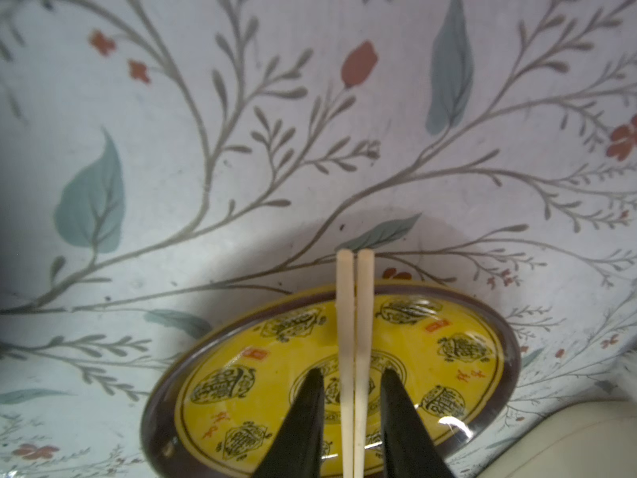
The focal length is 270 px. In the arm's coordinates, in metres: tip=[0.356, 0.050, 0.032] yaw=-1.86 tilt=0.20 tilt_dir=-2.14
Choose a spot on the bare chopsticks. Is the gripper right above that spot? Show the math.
Bare chopsticks: at (365, 323)
Spot straight below the gripper: (353, 385)
Offset right in the picture ≈ 0.004 m
Offset up in the picture ≈ 0.025 m
Picture right, in the arm's axes = (cos(yaw), sin(yaw)) = (cos(-1.86), sin(-1.86)) = (-0.285, -0.958)
Picture up, in the arm's axes = (-sin(yaw), cos(yaw)) = (0.958, -0.285)
Move = offset right × picture right + offset up × picture up = 0.004 × (-0.285, -0.958) + 0.025 × (0.958, -0.285) = (0.023, -0.011) m
Target = tip + move = (0.356, 0.050) + (0.023, -0.011) = (0.379, 0.039) m
Distance to move = √(0.023² + (-0.011)²) = 0.025 m
Lined up (within 0.02 m)? 0.025 ≥ 0.02, so no
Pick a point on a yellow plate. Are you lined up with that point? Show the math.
Yellow plate: at (461, 330)
Spot straight below the gripper: (353, 385)
Offset right in the picture ≈ 0.048 m
Offset up in the picture ≈ 0.003 m
Picture right, in the arm's axes = (cos(yaw), sin(yaw)) = (cos(-1.86), sin(-1.86)) = (-0.285, -0.958)
Picture up, in the arm's axes = (-sin(yaw), cos(yaw)) = (0.958, -0.285)
Move = offset right × picture right + offset up × picture up = 0.048 × (-0.285, -0.958) + 0.003 × (0.958, -0.285) = (-0.011, -0.047) m
Target = tip + move = (0.356, 0.050) + (-0.011, -0.047) = (0.345, 0.003) m
Distance to move = √((-0.011)² + (-0.047)²) = 0.048 m
Lined up (within 0.02 m)? 0.048 ≥ 0.02, so no
